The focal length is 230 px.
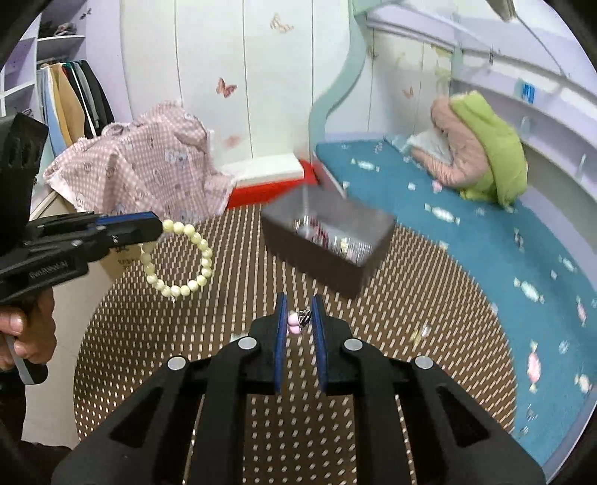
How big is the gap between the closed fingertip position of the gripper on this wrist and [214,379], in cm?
7.9

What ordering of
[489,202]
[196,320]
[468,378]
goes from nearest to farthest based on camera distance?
[468,378], [196,320], [489,202]

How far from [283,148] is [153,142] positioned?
2.826 ft

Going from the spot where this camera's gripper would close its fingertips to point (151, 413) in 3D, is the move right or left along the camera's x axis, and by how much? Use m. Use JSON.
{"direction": "left", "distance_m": 0.041}

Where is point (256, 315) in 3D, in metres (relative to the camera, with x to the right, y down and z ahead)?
(-0.047, 0.081, 0.246)

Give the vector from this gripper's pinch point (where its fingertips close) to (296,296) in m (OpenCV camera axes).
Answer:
(-0.003, 0.026, 0.135)

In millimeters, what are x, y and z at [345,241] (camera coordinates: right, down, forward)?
(67, -2, 323)

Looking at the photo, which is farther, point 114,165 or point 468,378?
point 114,165

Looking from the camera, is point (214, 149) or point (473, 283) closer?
point (473, 283)

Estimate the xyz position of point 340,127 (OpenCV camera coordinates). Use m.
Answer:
(0.282, -0.768, 1.371)

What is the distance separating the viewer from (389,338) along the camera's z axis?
0.708 ft

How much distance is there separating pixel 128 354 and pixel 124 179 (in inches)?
25.26

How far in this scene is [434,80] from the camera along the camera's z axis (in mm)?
1160

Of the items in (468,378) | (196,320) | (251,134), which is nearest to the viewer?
(468,378)

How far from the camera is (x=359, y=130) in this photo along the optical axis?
1401 mm

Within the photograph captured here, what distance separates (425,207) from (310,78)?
0.993 metres

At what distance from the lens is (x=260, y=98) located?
45.92 inches

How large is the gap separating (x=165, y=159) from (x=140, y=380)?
37.13 inches

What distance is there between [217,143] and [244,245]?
123.1 centimetres

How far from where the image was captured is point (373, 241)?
0.987 feet

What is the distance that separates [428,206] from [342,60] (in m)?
1.018

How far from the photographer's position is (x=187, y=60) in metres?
0.889

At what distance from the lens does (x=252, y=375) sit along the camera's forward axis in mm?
63

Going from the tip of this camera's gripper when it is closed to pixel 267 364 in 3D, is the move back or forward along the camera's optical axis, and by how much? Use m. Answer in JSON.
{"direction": "back", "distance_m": 0.062}

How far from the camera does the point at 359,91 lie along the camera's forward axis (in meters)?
1.216

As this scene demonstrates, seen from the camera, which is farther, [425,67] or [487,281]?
[425,67]

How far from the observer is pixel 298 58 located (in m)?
1.027
